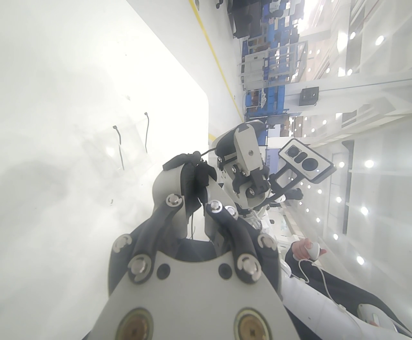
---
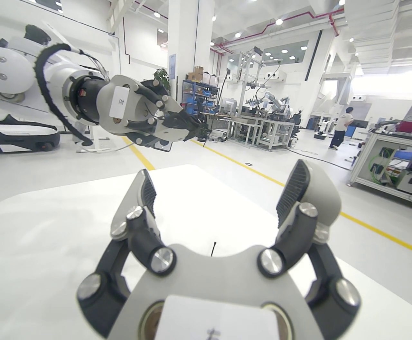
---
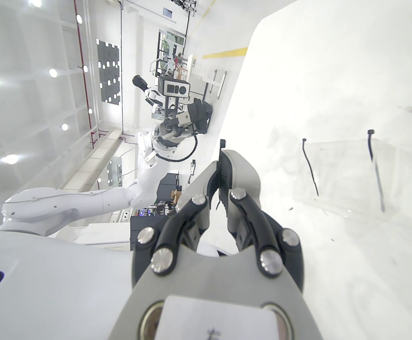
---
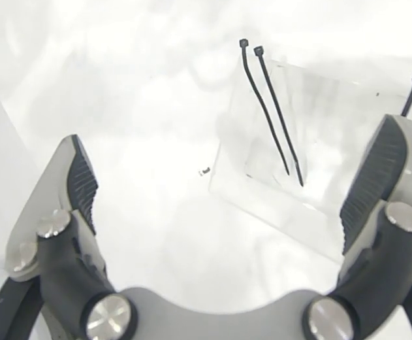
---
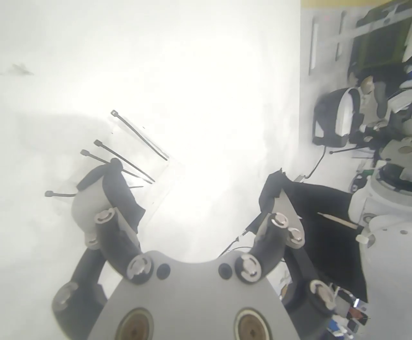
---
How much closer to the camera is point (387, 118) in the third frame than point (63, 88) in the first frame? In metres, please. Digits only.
0.03
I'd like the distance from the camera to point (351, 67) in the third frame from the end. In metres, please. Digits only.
0.22
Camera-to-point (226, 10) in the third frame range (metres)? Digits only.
2.96
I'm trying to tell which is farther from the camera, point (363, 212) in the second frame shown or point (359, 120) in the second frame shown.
point (359, 120) in the second frame shown
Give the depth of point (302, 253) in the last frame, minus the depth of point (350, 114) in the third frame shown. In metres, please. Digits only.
-0.13
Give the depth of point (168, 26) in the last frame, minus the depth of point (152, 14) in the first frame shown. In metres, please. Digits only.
-1.11
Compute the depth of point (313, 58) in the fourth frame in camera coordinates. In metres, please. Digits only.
0.17
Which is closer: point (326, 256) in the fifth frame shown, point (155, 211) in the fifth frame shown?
point (155, 211) in the fifth frame shown
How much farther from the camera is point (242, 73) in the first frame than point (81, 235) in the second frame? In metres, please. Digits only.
4.32
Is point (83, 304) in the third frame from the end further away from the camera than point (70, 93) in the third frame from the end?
No
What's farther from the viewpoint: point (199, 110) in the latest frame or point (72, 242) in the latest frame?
point (199, 110) in the latest frame
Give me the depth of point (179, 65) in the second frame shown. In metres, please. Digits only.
4.58
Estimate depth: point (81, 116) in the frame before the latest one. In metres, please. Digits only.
0.33
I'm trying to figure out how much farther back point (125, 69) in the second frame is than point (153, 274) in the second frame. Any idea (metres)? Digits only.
5.47
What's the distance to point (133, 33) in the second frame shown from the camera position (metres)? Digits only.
5.30
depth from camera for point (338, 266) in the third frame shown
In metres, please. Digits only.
0.20
